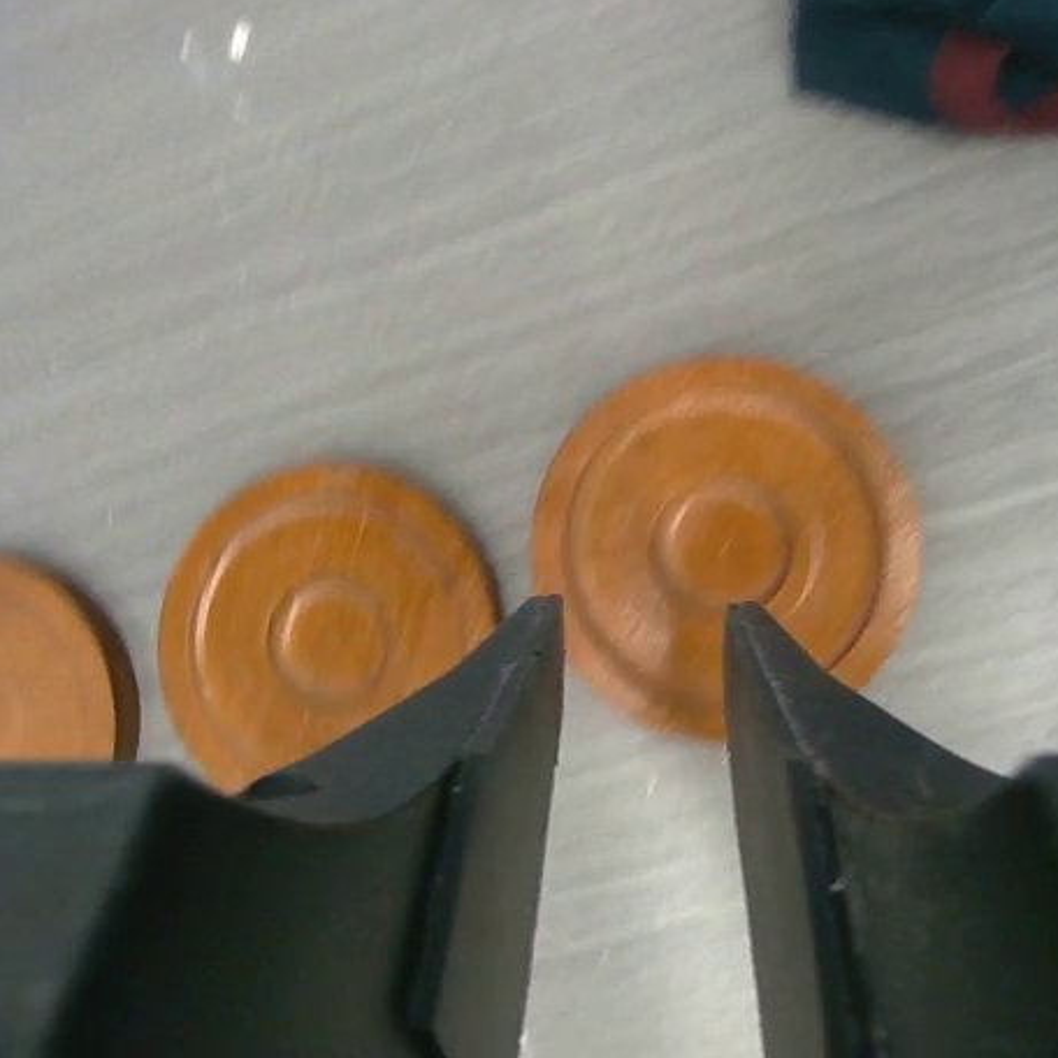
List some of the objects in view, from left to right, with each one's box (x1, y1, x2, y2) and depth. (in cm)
brown wooden coaster: [160, 464, 499, 791], 27.8 cm
brown wooden coaster: [534, 357, 921, 738], 25.9 cm

